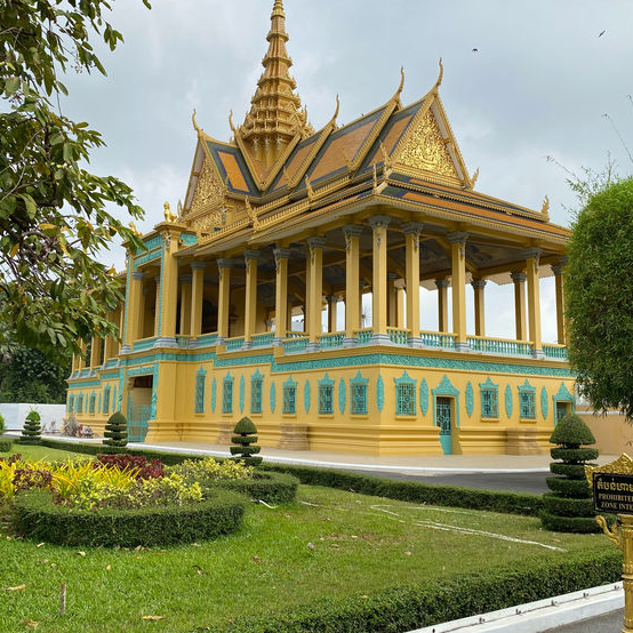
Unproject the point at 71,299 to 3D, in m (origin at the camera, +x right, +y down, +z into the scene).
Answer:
(-1.83, -0.12, 5.14)

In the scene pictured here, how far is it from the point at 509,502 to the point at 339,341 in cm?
1263

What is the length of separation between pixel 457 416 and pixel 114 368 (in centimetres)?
2036

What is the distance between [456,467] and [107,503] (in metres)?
11.2

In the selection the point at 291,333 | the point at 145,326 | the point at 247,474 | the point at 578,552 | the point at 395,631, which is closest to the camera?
the point at 395,631

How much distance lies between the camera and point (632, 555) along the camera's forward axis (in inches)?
196

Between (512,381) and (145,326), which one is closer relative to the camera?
(512,381)

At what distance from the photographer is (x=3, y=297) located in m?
5.67

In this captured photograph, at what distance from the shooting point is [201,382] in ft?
98.5

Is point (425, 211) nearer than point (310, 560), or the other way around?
point (310, 560)

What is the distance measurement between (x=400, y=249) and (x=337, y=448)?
1082 centimetres

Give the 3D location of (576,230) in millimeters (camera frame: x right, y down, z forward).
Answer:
(5084, -1692, 13697)

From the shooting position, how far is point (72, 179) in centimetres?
496

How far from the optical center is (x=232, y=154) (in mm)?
35253

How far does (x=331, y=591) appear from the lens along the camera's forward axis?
546cm

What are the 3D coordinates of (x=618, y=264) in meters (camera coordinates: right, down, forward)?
(5.46, -0.94, 12.67)

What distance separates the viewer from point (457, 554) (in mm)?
7034

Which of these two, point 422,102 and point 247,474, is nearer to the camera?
point 247,474

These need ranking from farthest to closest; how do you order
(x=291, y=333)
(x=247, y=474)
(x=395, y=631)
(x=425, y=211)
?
(x=291, y=333) > (x=425, y=211) > (x=247, y=474) > (x=395, y=631)

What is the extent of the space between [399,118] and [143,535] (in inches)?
899

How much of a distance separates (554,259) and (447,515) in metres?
19.5

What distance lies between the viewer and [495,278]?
30.5 metres

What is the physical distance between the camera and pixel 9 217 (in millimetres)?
5050
